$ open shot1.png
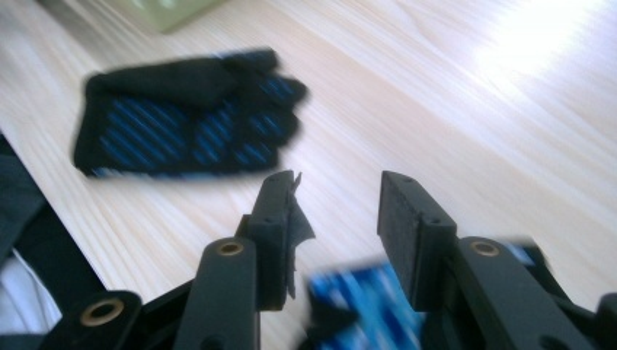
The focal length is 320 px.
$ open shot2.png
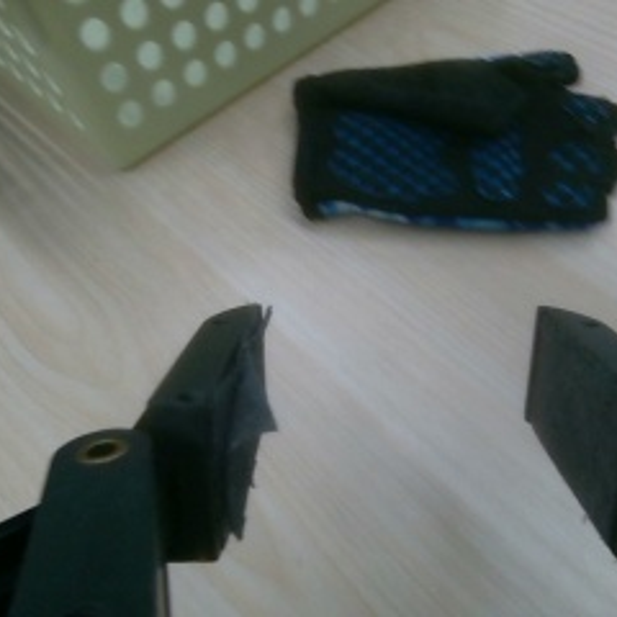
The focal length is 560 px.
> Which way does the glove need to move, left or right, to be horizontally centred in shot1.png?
right
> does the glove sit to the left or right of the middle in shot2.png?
right
